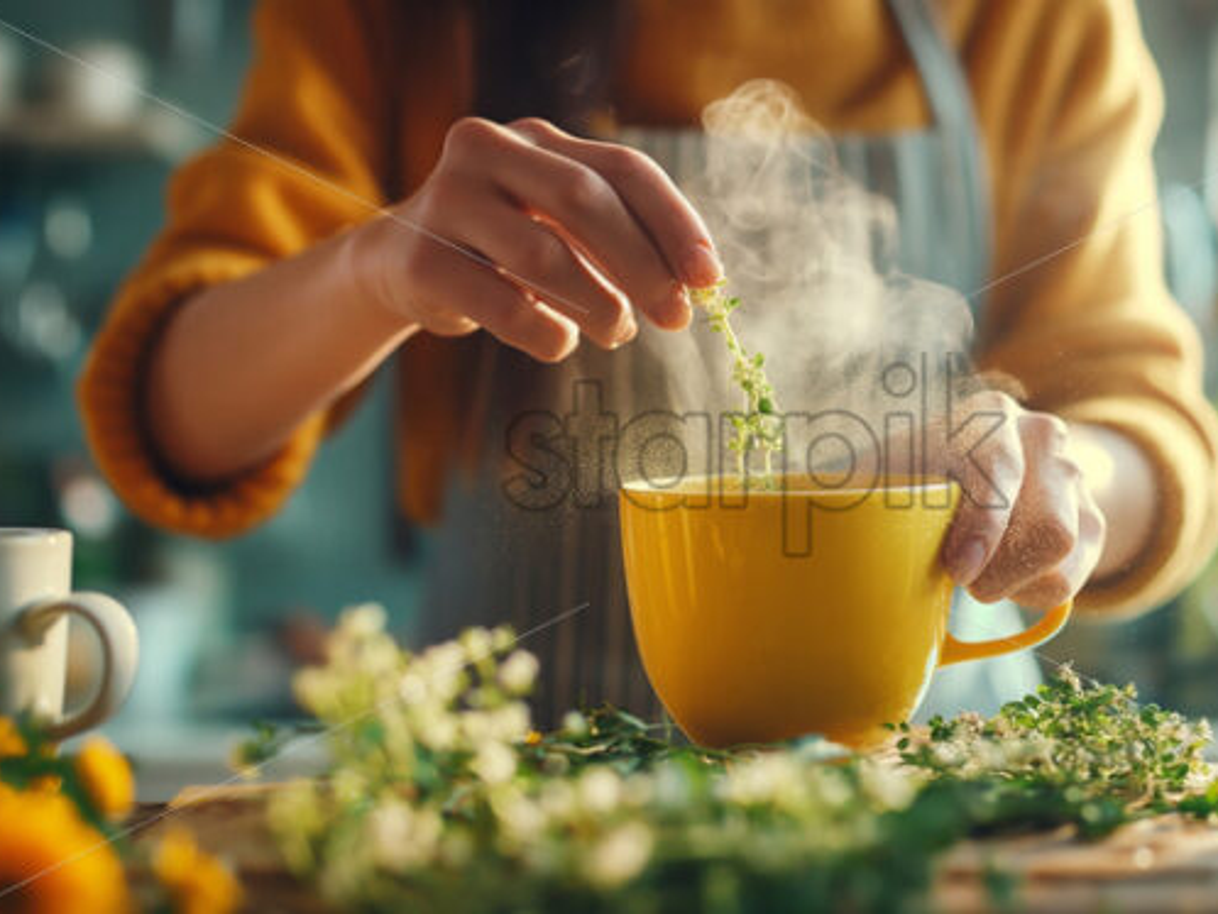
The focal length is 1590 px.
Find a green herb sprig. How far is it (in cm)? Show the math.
Position in the image: (749, 384)
Edges: (715, 284), (771, 477)
Apparent span = sqrt((771 - 715)^2 + (477 - 284)^2) = 201 px
True span ≈ 7.1 cm
Depth = focal length * true span / apparent span = 1590 * 7.1 / 201 = 56.2 cm
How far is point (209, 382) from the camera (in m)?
0.772
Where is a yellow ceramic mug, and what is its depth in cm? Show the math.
Position in the image: (793, 604)
Edges: (627, 585), (1062, 624)
Apparent span = sqrt((1062 - 627)^2 + (624 - 585)^2) = 437 px
True span ≈ 14.4 cm
Depth = focal length * true span / apparent span = 1590 * 14.4 / 437 = 52.4 cm
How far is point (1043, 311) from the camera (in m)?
0.762
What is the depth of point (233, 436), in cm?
79.0
